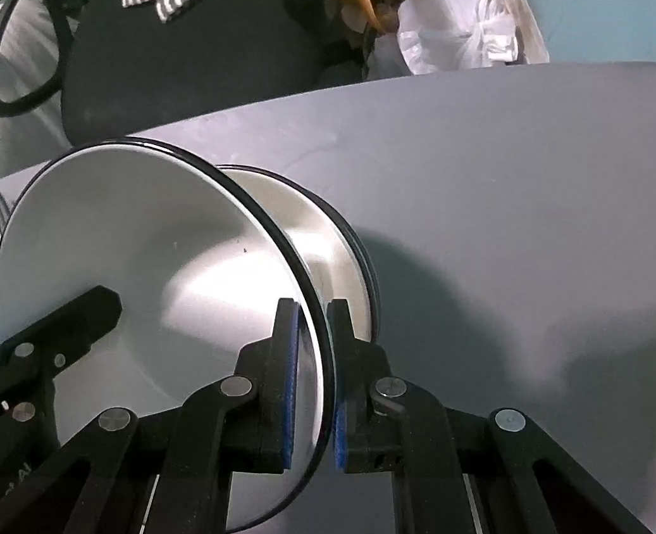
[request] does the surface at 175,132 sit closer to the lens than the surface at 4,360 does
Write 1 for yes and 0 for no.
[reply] 0
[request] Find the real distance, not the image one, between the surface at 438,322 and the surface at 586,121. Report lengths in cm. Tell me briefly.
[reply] It comes to 14.1 cm.
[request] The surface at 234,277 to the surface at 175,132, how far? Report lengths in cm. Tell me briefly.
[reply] Roughly 14.2 cm in a straight line.
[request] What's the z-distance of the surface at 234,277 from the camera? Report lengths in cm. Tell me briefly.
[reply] Approximately 13.1 cm.
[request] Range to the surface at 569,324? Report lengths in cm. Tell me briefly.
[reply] 18.1 cm.
